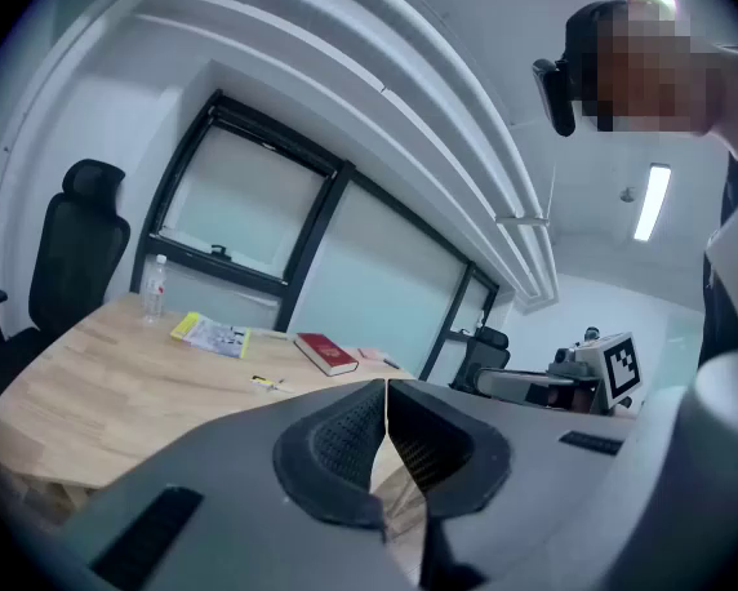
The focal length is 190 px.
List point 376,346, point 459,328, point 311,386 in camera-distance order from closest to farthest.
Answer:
point 311,386, point 376,346, point 459,328

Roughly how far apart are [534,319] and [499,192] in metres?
2.916

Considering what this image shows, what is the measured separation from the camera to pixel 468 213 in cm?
145.3

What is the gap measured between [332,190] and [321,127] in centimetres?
37.6

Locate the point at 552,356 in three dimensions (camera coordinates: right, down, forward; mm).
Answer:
(3019, 1077, 2387)

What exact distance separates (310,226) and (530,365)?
3.839 meters

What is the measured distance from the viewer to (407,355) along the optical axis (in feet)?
6.651

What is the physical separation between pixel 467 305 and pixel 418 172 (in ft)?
6.182

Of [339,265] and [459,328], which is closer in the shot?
[339,265]

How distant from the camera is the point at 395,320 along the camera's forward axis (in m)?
1.800

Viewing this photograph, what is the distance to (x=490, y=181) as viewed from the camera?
998 mm

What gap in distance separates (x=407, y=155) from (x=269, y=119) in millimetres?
864

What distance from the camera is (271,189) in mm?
1016

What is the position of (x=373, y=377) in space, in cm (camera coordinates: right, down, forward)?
(1.8, 38.8, 88.6)

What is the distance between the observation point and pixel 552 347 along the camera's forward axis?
242.8cm

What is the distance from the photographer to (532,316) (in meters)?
2.822

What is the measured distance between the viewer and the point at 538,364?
2537mm

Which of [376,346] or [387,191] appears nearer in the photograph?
[387,191]

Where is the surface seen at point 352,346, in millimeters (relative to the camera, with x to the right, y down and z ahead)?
(-139, 434, 1634)

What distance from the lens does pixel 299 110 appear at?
0.730 m

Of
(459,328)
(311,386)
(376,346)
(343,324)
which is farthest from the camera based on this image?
(459,328)

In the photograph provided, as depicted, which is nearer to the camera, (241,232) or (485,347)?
(241,232)

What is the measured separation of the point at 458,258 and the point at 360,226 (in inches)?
48.58
